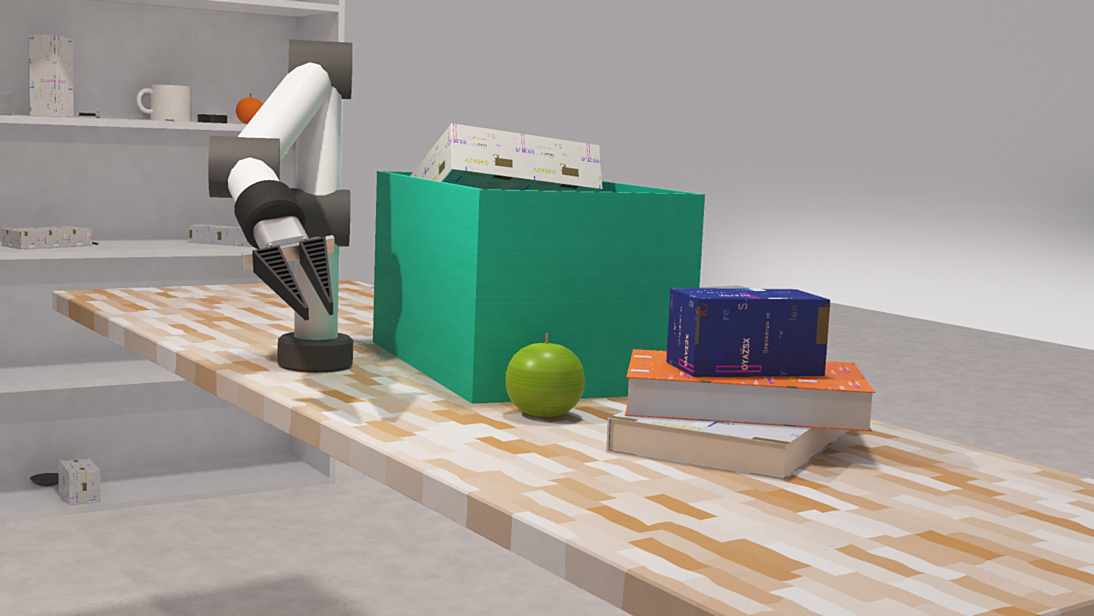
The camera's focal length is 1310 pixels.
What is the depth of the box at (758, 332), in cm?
120.4
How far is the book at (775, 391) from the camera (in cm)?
115.8
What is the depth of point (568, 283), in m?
1.375
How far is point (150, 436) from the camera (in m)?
3.265
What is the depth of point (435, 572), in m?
2.644
